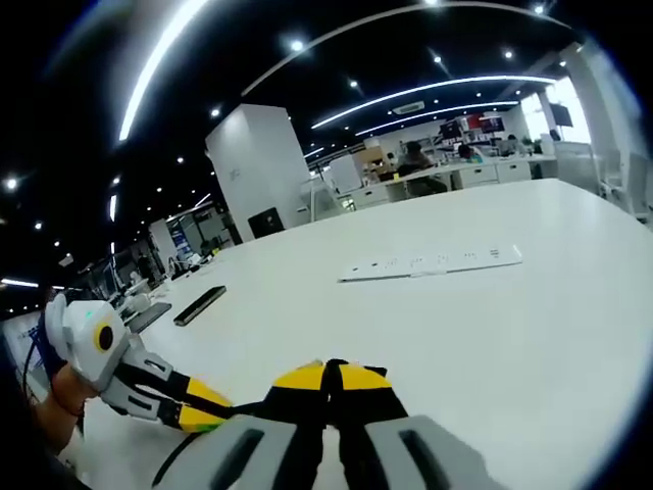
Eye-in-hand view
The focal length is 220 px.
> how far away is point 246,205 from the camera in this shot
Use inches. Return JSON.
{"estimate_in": 111.5}
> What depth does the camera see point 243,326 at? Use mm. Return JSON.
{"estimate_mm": 325}
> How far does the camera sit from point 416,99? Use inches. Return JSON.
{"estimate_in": 157.3}
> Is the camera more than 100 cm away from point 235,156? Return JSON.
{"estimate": true}
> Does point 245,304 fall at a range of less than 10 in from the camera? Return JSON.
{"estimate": false}
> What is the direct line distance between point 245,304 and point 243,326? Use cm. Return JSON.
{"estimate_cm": 8.7}
